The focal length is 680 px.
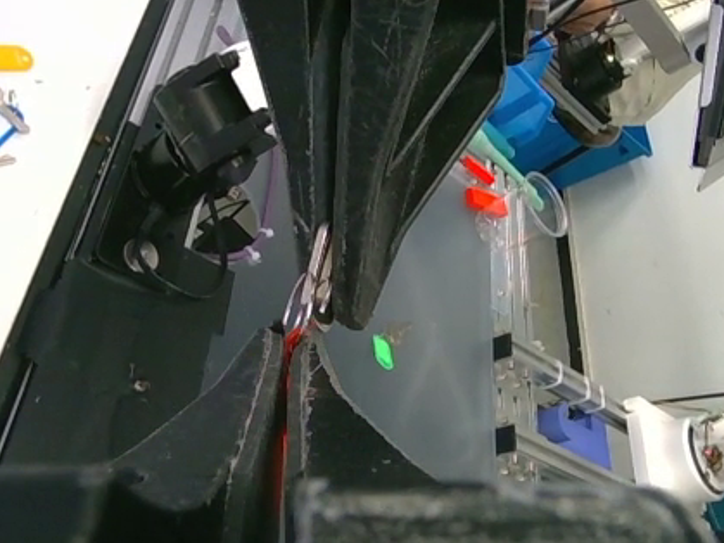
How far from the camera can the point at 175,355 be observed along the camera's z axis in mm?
533

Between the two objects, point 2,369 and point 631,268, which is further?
point 631,268

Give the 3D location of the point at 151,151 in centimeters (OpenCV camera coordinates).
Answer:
(-17.3, -9.8, 54.5)

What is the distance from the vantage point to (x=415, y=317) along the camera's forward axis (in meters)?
0.772

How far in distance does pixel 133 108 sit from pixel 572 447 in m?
0.674

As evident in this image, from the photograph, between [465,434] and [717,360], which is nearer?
[465,434]

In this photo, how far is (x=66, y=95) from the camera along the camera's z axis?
0.548 metres

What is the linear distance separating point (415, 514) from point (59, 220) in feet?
1.739

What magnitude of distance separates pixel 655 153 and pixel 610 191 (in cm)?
21.8

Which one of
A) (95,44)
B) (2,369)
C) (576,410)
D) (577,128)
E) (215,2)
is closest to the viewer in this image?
(2,369)

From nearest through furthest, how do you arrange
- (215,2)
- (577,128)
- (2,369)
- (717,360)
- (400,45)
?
1. (400,45)
2. (2,369)
3. (215,2)
4. (577,128)
5. (717,360)

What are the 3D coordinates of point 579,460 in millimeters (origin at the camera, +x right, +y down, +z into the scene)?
(270, 236, 869)

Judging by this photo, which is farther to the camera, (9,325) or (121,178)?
(121,178)

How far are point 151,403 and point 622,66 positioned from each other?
1221 mm

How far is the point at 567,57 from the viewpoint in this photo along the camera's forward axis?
54.52 inches

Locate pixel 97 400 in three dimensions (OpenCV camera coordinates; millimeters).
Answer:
(-190, 93, 476)

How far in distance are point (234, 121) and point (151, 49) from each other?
0.736ft

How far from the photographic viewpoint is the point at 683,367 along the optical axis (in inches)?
91.39

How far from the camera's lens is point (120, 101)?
0.586 meters

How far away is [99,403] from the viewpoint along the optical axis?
18.73 inches

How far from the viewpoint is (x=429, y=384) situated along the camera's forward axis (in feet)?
2.439

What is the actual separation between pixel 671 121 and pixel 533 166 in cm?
107.3

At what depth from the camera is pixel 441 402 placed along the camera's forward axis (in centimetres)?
74.9
